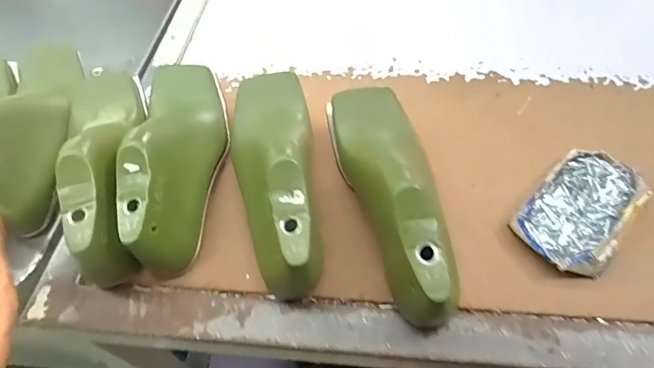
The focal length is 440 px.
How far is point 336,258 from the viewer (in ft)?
1.319

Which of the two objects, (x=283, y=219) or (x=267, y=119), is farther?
(x=267, y=119)

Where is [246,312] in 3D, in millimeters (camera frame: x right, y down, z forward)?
(-69, 110, 376)

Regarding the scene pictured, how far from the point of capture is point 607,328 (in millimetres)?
343

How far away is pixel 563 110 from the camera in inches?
20.26

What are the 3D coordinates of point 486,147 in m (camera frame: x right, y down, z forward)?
(0.172, -0.040, 0.471)

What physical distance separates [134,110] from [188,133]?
0.280ft

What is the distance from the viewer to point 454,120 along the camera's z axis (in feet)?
1.616

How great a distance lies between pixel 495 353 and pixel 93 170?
353 mm

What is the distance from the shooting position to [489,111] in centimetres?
49.6

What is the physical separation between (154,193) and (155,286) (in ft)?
0.318

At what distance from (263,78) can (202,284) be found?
22.3cm

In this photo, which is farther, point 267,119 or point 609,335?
point 267,119

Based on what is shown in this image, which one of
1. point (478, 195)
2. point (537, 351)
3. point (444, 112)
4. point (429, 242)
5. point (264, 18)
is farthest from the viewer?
point (264, 18)

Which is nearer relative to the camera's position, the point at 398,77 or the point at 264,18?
the point at 398,77

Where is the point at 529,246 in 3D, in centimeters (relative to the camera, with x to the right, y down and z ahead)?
(17.5, 5.4, 37.9)

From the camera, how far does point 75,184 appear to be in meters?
0.356

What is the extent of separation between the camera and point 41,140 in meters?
0.449

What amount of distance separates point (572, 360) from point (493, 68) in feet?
1.113

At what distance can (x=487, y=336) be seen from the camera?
13.66 inches

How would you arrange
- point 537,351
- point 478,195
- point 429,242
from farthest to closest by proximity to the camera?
point 478,195 > point 537,351 > point 429,242

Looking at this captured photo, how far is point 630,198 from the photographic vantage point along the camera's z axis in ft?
1.272

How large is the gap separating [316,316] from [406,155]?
169 mm
